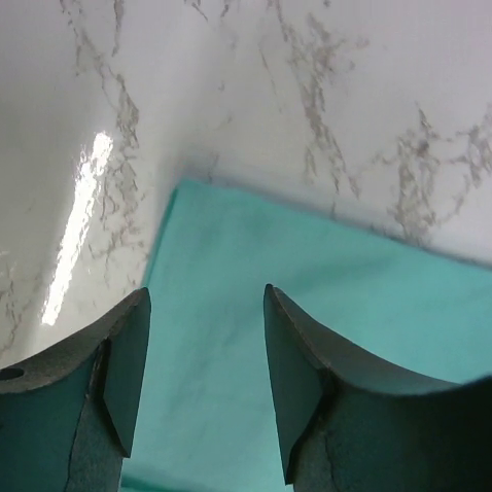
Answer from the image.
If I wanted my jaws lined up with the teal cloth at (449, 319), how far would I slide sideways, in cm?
Right 15.1 cm.
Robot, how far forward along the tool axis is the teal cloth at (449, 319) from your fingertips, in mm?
44 mm.
